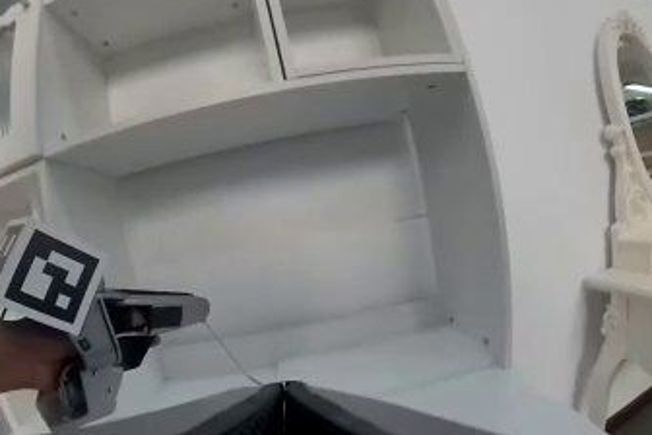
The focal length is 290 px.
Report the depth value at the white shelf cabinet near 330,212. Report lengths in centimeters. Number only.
64.2
